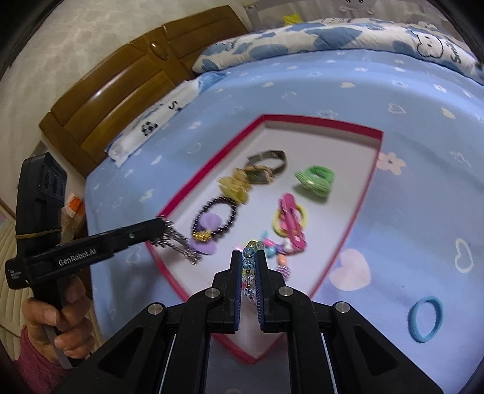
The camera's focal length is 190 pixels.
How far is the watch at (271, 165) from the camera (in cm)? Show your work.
Actual size: about 5.6 cm
Endpoints: (245, 172), (286, 162)
Size in pixels = sqrt((286 - 245)^2 + (172 - 162)^2) = 42 px
Depth = focal length * actual size / size in pixels = 190 * 5.6 / 42 = 25.3 cm
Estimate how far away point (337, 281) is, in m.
0.14
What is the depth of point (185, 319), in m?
0.06
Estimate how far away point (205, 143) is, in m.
0.40
